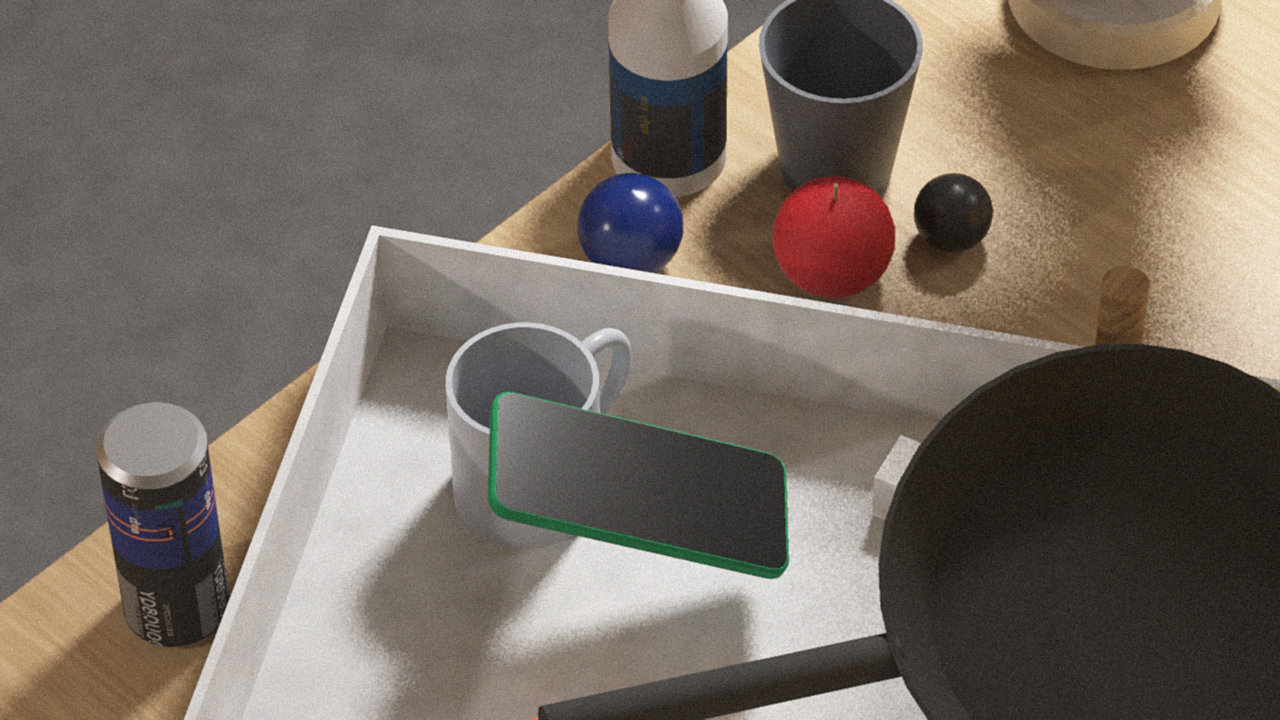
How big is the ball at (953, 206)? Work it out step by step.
Real span ≈ 4.2 cm
Opposite edges: (953, 173), (953, 252)
Span in the image = 252 − 173 = 79 px
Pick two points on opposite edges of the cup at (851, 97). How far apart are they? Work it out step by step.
Real span ≈ 7.5 cm
Opposite edges: (768, 97), (910, 97)
Span in the image = 910 − 768 = 142 px
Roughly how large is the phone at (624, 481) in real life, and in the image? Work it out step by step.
Real span ≈ 15.4 cm
Opposite edges: (489, 451), (787, 519)
Span in the image = √((787 − 489)² + (519 − 451)²) = 306 px
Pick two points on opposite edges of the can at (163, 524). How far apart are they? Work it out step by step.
Real span ≈ 5.2 cm
Opposite edges: (110, 532), (217, 517)
Span in the image = √((217 − 110)² + (532 − 517)²) = 108 px
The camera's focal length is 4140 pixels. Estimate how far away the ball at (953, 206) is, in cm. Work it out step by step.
Depth = focal length × real span ÷ span in the image = 4140 × 4.2 ÷ 79 = 220.1 cm
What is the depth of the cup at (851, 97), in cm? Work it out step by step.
Depth = focal length × real span ÷ span in the image = 4140 × 7.5 ÷ 142 = 218.7 cm
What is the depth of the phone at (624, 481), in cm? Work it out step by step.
Depth = focal length × real span ÷ span in the image = 4140 × 15.4 ÷ 306 = 208.4 cm
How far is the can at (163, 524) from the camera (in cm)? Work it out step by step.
Depth = focal length × real span ÷ span in the image = 4140 × 5.2 ÷ 108 = 199.3 cm
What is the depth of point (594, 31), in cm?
359.8
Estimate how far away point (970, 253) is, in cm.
222.5
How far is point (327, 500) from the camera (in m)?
2.114
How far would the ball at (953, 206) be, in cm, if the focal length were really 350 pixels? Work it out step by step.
Depth = focal length × real span ÷ span in the image = 350 × 4.2 ÷ 79 = 18.6 cm
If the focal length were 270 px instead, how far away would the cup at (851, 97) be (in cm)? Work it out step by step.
Depth = focal length × real span ÷ span in the image = 270 × 7.5 ÷ 142 = 14.3 cm
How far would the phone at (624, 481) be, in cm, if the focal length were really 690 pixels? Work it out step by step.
Depth = focal length × real span ÷ span in the image = 690 × 15.4 ÷ 306 = 34.7 cm
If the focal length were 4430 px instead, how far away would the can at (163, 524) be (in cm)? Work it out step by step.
Depth = focal length × real span ÷ span in the image = 4430 × 5.2 ÷ 108 = 213.3 cm
